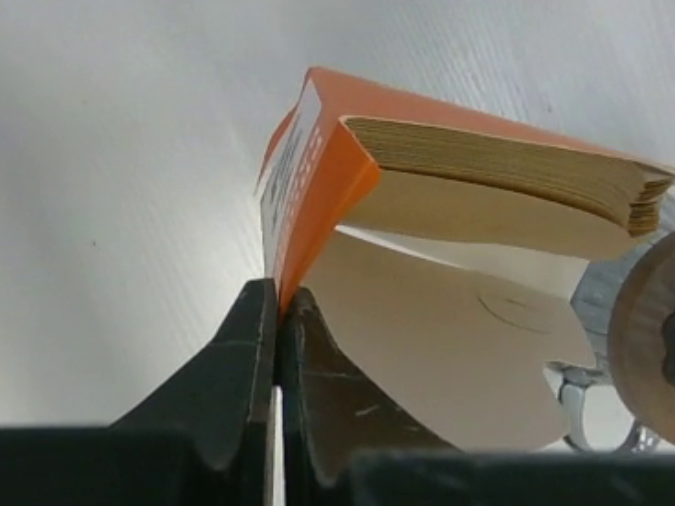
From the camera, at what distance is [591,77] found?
38.9 cm

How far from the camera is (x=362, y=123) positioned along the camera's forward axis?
13.7cm

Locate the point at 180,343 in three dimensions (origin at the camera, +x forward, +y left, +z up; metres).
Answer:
(0.372, 0.082, -0.047)

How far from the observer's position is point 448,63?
14.63 inches

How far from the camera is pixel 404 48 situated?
0.365m

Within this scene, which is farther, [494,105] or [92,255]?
[494,105]

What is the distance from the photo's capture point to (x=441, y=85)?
0.373 metres

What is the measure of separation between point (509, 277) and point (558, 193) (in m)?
0.063

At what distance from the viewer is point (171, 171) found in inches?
13.91

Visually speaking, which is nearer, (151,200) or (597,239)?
(597,239)

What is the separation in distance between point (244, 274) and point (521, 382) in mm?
186

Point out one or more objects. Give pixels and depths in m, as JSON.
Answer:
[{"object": "filter pack", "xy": [309, 182], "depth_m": 0.128}]

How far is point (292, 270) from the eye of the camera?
12.7cm

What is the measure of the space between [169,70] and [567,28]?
8.22 inches

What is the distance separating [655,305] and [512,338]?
0.102m

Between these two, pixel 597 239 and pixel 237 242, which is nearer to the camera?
pixel 597 239

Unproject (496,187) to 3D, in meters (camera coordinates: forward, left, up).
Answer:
(0.177, -0.038, 0.016)

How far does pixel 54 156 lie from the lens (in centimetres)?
34.0
